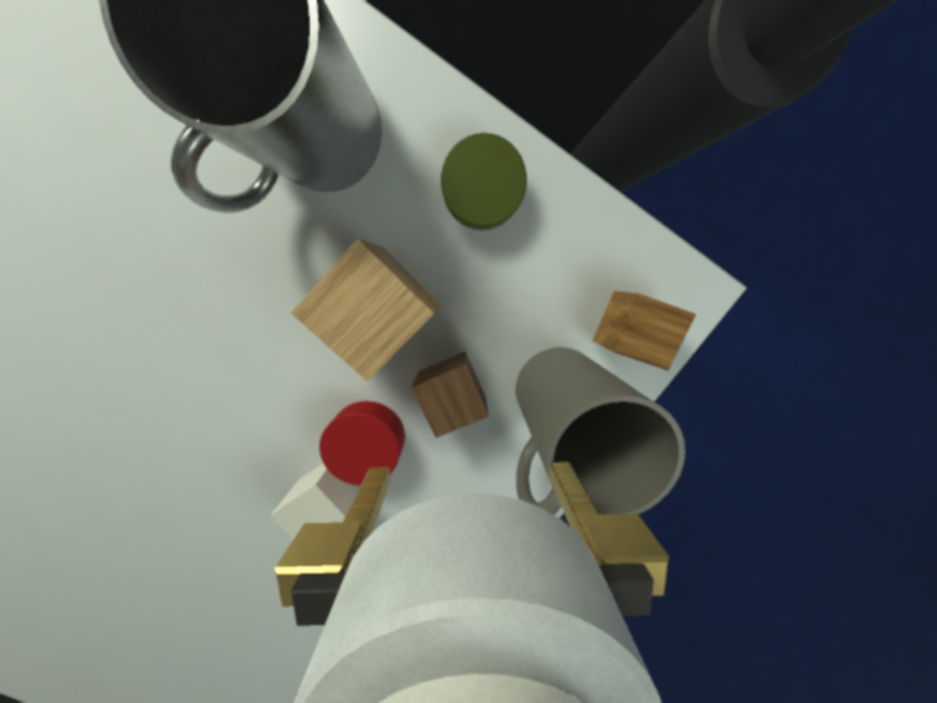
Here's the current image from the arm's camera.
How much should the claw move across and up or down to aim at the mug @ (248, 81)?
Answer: Left: 138 mm / up: 207 mm
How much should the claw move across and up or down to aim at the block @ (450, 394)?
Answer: Left: 13 mm / up: 6 mm
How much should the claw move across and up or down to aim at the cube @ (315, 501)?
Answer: Left: 114 mm / down: 77 mm
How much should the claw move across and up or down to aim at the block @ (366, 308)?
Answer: Left: 61 mm / up: 68 mm
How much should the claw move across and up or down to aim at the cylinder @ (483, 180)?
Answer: Right: 11 mm / up: 149 mm
